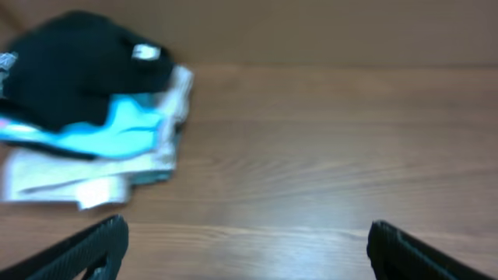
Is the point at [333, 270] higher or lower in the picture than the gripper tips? lower
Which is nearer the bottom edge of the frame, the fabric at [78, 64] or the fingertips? the fingertips
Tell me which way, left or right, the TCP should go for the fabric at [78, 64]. left
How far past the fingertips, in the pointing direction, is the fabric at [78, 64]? 27.0 centimetres
